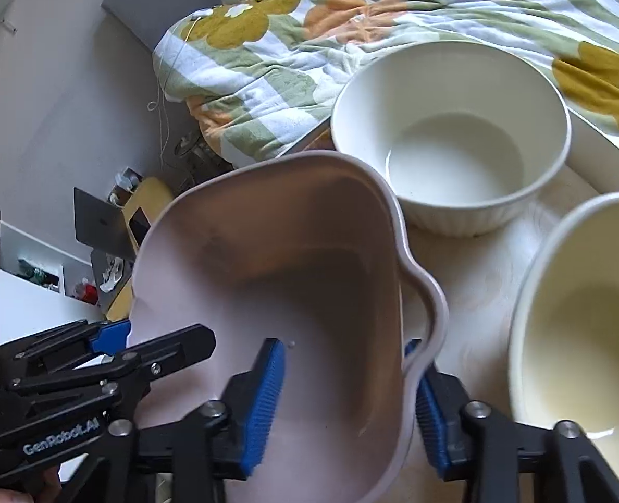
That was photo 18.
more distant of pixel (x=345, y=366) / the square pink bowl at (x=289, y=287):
the square pink bowl at (x=289, y=287)
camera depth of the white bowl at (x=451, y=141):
16.8 centimetres
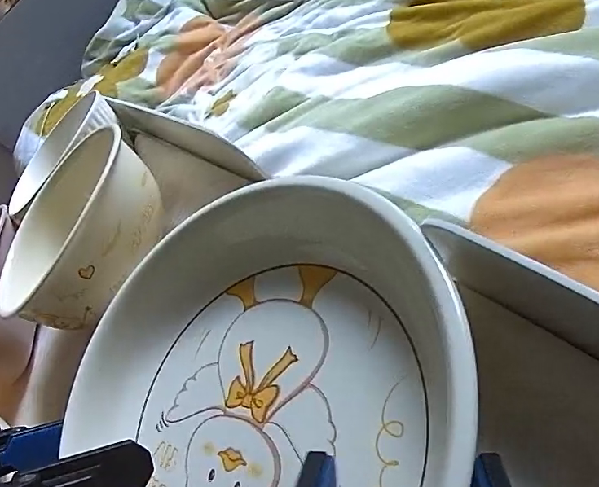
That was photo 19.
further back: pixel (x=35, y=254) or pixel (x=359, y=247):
pixel (x=35, y=254)
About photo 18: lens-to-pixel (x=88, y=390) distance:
8.5 centimetres
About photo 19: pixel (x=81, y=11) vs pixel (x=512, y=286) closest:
pixel (x=512, y=286)
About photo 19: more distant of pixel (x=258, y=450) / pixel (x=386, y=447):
pixel (x=258, y=450)
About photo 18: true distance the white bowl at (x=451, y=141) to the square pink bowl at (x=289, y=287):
12.9 centimetres
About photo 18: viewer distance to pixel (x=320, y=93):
53.2 centimetres
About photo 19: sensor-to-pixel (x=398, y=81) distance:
51.6 centimetres
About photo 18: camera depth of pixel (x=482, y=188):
15.3 centimetres
